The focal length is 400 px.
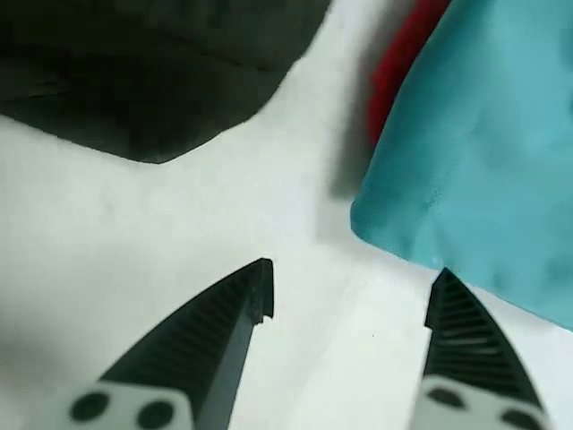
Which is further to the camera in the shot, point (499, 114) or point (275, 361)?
point (275, 361)

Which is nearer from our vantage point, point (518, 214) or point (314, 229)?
point (518, 214)

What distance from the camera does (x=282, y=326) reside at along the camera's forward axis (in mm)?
215

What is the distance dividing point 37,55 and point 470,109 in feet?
0.589

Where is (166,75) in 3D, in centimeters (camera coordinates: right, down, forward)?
(-5.7, -6.2, 17.9)

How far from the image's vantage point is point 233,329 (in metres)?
0.100

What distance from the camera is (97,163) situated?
0.187 m

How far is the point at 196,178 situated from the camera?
193 millimetres

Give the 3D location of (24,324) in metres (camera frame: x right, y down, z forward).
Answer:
(-0.135, 0.055, 0.202)

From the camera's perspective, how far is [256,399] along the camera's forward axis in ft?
0.733

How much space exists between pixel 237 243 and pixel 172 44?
0.313 feet

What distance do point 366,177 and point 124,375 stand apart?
0.418 feet

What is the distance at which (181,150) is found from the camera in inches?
7.32

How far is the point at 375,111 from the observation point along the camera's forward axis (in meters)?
0.179

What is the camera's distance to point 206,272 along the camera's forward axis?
204 mm

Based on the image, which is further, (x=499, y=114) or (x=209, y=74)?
(x=209, y=74)

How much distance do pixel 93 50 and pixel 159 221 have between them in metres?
0.080

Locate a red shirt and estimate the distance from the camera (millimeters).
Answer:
(403, 54), 172 millimeters
